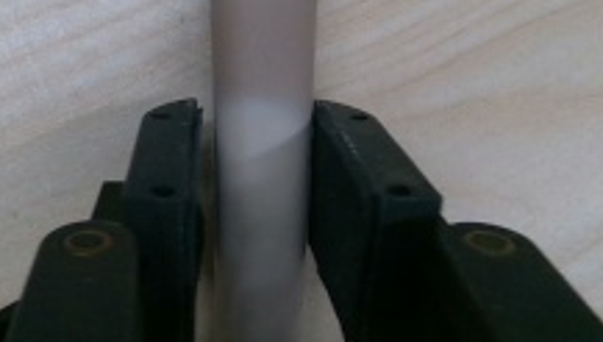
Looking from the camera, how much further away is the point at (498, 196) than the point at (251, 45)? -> around 4 cm
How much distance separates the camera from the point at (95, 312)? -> around 6 cm
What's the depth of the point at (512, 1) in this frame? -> around 12 cm
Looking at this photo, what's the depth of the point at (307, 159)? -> around 9 cm
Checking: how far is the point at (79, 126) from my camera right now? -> around 11 cm
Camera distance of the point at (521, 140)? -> around 12 cm
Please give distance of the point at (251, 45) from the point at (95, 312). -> around 4 cm
